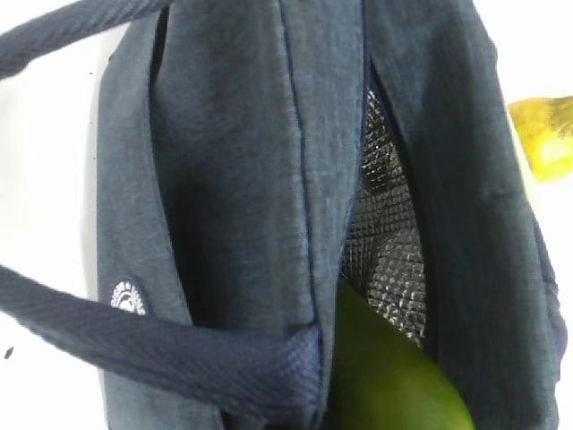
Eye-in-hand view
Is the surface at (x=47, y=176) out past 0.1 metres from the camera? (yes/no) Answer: Yes.
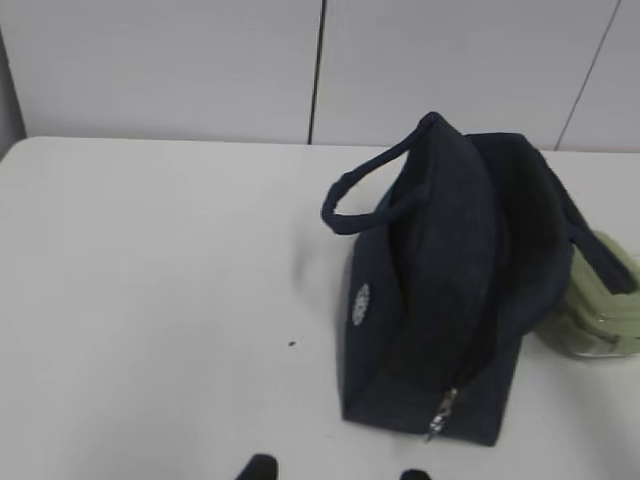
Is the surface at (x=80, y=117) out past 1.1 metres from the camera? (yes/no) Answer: No.
